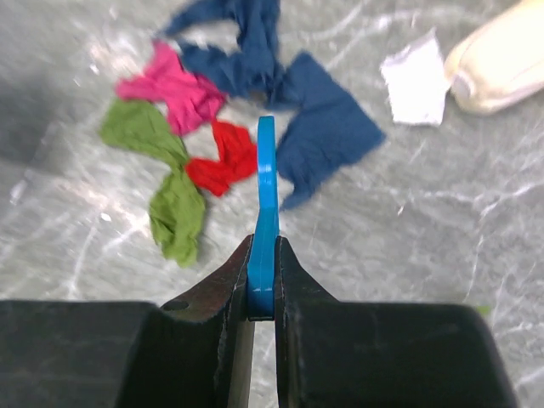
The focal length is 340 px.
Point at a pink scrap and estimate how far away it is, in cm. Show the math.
Position in the image: (193, 99)
Endpoints: (143, 71), (203, 122)
Size in pixels = √((203 − 143)² + (122 − 71)²) = 79 px
True size ≈ 7.4 cm
Depth = focal length × true size / size in pixels = 340 × 7.4 / 79 = 31.8 cm
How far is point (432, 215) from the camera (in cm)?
33.8
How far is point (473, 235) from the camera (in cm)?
34.1
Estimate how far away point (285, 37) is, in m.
0.324
